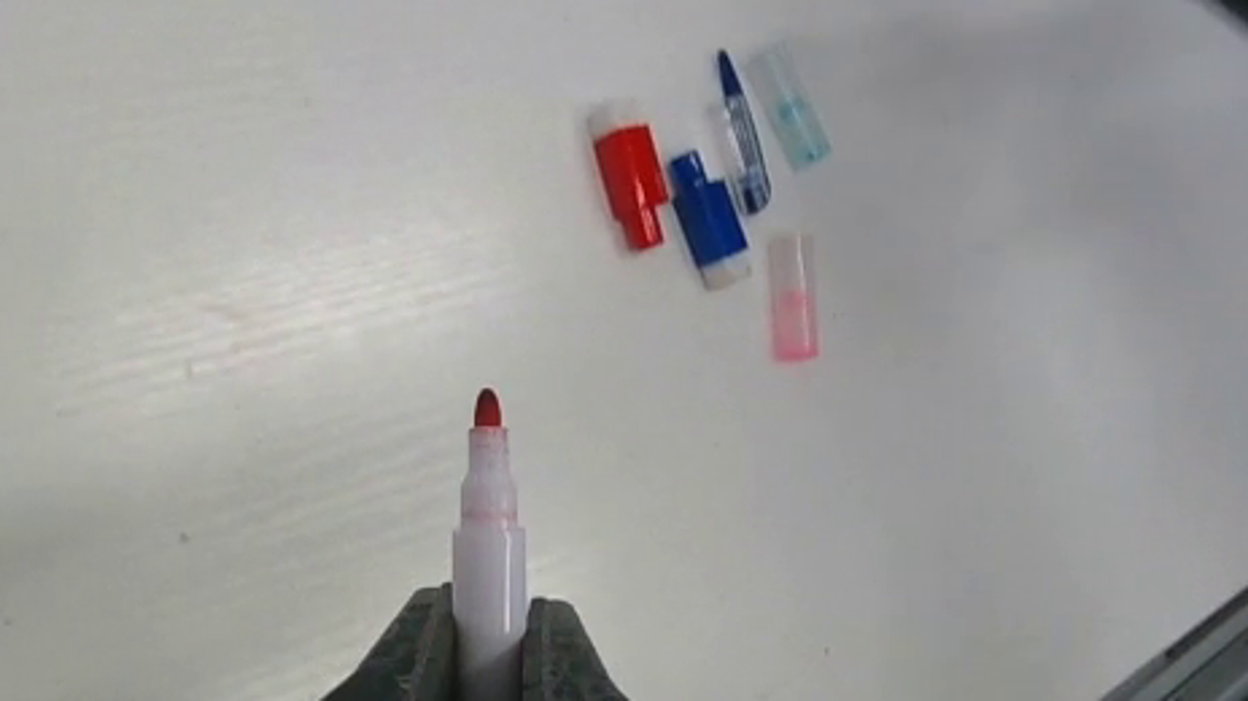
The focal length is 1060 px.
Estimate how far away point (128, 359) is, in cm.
23.0
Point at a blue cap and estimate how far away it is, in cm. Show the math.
Pixel: (712, 230)
Edge pixels: (684, 153), (724, 260)
Size in the image = √((724 − 684)² + (260 − 153)²) = 114 px
Real size ≈ 3.3 cm
Distance = focal length × real size ÷ size in the image = 1060 × 3.3 ÷ 114 = 30.7 cm
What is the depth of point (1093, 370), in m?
0.432
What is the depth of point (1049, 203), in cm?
42.0
